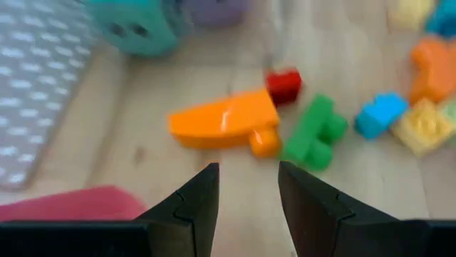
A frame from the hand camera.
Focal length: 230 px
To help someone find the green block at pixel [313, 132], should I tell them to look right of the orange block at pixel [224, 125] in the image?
Yes
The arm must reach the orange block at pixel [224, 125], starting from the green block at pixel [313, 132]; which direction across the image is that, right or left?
Left
